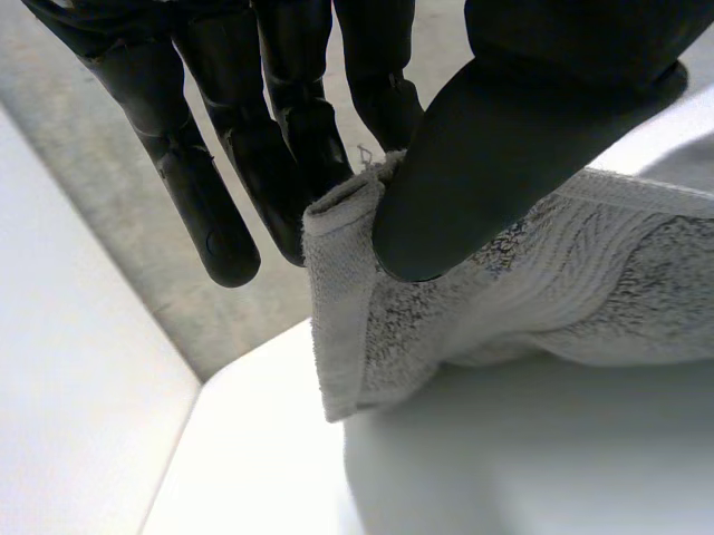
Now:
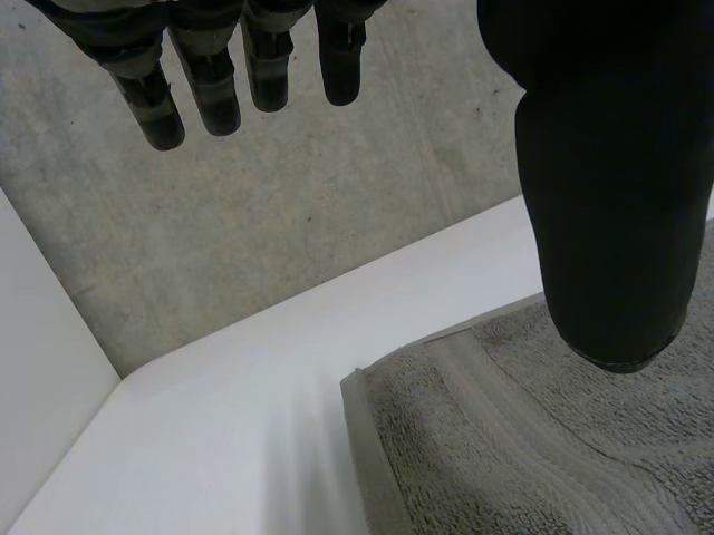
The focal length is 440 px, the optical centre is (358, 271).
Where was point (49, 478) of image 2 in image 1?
[168, 471]
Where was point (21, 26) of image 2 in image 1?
[91, 80]
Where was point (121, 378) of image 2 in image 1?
[203, 382]
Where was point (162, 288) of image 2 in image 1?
[229, 298]
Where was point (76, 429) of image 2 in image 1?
[178, 429]
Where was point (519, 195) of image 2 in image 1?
hidden
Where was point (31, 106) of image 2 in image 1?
[104, 149]
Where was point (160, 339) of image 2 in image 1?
[232, 345]
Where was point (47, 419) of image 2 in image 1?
[156, 422]
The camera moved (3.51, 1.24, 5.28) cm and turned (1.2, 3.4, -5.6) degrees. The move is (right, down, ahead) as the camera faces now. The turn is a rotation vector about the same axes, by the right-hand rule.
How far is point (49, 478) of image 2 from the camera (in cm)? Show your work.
Match in image 1: (168, 471)
Lens distortion: small
Without the rotation = (168, 471) rotated by (-1.2, -3.4, 5.6) degrees = (114, 467)
Disparity in x = 114 − 49 = 65 px
Pixels from centre = 114 − 358 = -244 px
Depth = (focal length × move right − pixels from centre × move ahead) ÷ disparity = (440 × 3.51 − (-244) × 5.28) ÷ 65 = (1544.4 − (-1288.32)) ÷ 65 = 2832.72 ÷ 65 = 43.6 cm
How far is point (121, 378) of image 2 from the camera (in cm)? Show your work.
Match in image 1: (203, 382)
Lens distortion: small
Without the rotation = (203, 382) rotated by (-1.2, -3.4, 5.6) degrees = (161, 377)
Disparity in x = 161 − 121 = 40 px
Pixels from centre = 161 − 358 = -197 px
Depth = (focal length × move right − pixels from centre × move ahead) ÷ disparity = (440 × 3.51 − (-197) × 5.28) ÷ 40 = (1544.4 − (-1040.16)) ÷ 40 = 2584.56 ÷ 40 = 64.6 cm
